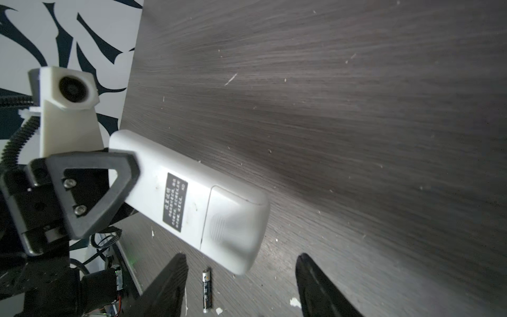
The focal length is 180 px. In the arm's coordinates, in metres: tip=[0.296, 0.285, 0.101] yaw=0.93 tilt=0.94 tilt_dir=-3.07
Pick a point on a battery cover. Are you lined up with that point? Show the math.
Battery cover: at (233, 227)
Where the gripper would land, going straight down: (240, 262)
Offset right in the picture: about -0.007 m
Offset up in the picture: about 0.016 m
Picture right, in the arm's axes = (cos(yaw), sin(yaw)) = (cos(0.93), sin(0.93)) = (0.598, 0.802)
Picture up, in the arm's axes = (-sin(yaw), cos(yaw)) = (-0.802, 0.598)
Move = offset right * picture right + offset up * picture up = -0.007 * (0.598, 0.802) + 0.016 * (-0.802, 0.598) = (-0.017, 0.004) m
Goal = tip + move = (0.296, 0.285) + (-0.017, 0.004) = (0.279, 0.289) m
Length of the move = sqrt((-0.017)^2 + 0.004^2) = 0.017 m
Lined up (within 0.02 m)? 0.017 < 0.02, so yes
